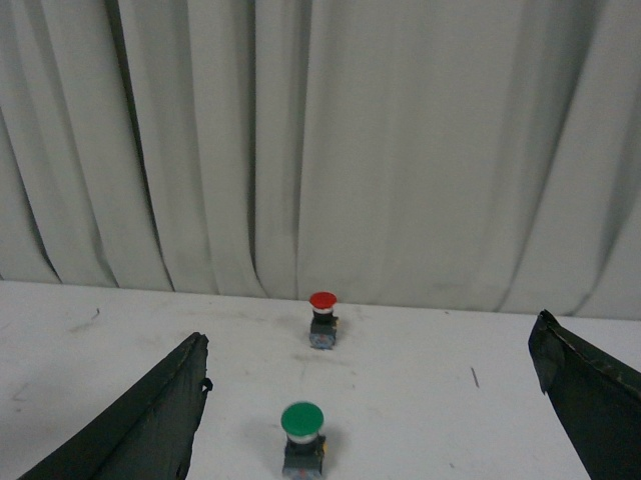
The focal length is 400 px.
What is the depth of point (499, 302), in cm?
64.5
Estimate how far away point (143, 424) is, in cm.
7.0
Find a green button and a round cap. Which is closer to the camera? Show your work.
Green button: pixel (301, 420), depth ≈ 35.0 cm
Round cap: pixel (322, 300), depth ≈ 55.2 cm
Comparison: 35.0 < 55.2
Closer: green button
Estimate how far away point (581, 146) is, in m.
0.505
